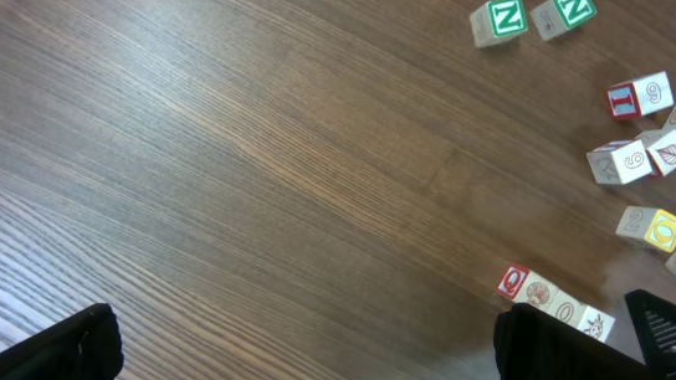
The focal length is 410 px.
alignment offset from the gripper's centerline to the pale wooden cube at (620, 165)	25.7 cm to the right, then 6.2 cm down
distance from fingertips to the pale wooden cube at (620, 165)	35.4 cm
